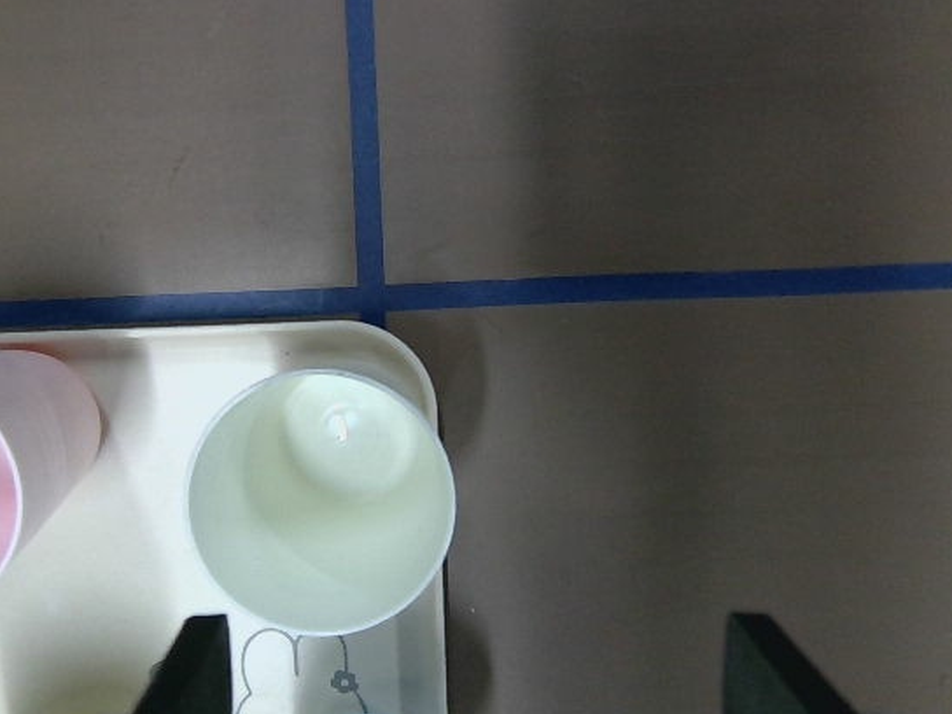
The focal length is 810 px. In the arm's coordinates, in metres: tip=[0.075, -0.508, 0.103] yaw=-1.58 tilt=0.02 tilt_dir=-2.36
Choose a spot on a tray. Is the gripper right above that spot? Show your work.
Tray: pixel (62, 641)
Spot straight below the gripper: (452, 439)
Offset right in the picture ≈ -0.156 m
Offset up in the picture ≈ -0.078 m
Picture right, in the arm's axes = (cos(yaw), sin(yaw)) = (cos(-1.58), sin(-1.58)) = (-0.009, -1.000)
Picture up, in the arm's axes = (-sin(yaw), cos(yaw)) = (1.000, -0.009)
Move = offset right × picture right + offset up × picture up = -0.156 × (-0.009, -1.000) + (-0.078) × (1.000, -0.009) = (-0.077, 0.157) m
Target = tip + move = (0.075, -0.508) + (-0.077, 0.157) = (-0.002, -0.351) m
Length of the move = √((-0.077)² + 0.157²) = 0.175 m
Lined up (within 0.02 m)? 0.175 ≥ 0.02, so no
